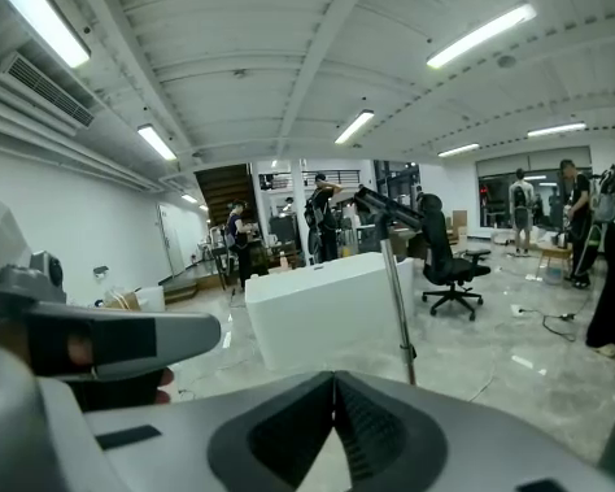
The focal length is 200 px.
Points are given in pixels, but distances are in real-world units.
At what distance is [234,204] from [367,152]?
3.490m

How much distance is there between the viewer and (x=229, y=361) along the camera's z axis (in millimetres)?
1441

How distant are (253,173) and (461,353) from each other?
5.031m

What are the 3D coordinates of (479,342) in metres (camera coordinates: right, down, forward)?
(1.259, 0.683, 1.004)

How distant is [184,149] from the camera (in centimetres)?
311.2

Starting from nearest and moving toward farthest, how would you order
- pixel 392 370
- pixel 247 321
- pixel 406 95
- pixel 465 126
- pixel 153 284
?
pixel 392 370 < pixel 247 321 < pixel 406 95 < pixel 465 126 < pixel 153 284

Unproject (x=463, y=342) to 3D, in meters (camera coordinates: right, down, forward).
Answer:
(1.152, 0.693, 1.066)

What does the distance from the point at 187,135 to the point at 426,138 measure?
492.9 cm

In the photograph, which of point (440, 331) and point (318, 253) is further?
point (318, 253)

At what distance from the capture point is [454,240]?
4.926 metres

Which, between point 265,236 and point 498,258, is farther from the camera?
point 265,236

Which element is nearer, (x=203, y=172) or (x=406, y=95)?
(x=406, y=95)

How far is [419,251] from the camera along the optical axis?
280.9cm

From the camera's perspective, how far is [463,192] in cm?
454.4

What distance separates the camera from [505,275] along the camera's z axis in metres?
1.956

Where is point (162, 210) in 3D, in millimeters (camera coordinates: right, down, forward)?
(-4035, -1057, 5000)

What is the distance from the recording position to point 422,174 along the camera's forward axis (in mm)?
5196

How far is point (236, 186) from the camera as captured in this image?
501.3cm

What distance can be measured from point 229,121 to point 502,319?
14.281 feet

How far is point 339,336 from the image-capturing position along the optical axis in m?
1.375

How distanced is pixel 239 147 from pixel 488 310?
486.4 cm

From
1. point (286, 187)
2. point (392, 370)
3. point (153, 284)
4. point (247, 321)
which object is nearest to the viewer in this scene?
point (392, 370)

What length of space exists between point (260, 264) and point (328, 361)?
317.3 cm
